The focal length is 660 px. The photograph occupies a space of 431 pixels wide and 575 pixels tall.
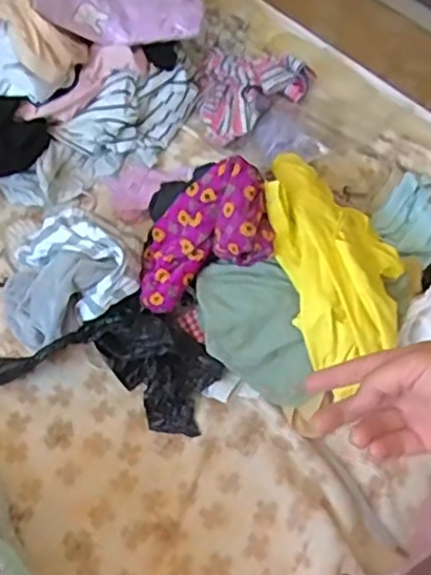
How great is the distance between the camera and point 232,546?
755 millimetres

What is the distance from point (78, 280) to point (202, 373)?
19.1 centimetres

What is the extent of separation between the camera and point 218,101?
3.485 ft

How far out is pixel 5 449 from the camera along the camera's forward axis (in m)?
0.792

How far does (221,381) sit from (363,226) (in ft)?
0.865

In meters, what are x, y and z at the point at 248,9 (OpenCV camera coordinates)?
(0.053, -0.472, 1.206)

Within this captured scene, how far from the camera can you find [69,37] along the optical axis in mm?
929

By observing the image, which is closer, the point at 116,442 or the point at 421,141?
the point at 116,442

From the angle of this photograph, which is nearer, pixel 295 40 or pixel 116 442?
pixel 116 442

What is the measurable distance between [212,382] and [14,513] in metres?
0.290

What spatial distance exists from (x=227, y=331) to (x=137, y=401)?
152mm

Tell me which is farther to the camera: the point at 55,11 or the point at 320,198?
the point at 55,11

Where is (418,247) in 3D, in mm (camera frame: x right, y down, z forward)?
(280, -52, 955)

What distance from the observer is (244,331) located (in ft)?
2.591

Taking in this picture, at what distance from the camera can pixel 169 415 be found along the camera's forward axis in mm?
813

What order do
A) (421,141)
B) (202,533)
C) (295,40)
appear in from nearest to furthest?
1. (202,533)
2. (421,141)
3. (295,40)

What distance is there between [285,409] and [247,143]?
419 mm

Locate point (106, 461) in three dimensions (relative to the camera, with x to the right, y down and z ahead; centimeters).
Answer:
(-13.4, 21.5, 78.7)

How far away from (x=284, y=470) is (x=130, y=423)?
0.655 feet

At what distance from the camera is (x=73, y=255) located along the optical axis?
32.55 inches

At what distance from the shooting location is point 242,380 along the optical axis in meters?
0.825

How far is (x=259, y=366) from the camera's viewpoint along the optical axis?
0.825 metres

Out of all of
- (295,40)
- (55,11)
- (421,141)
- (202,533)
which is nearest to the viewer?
(202,533)
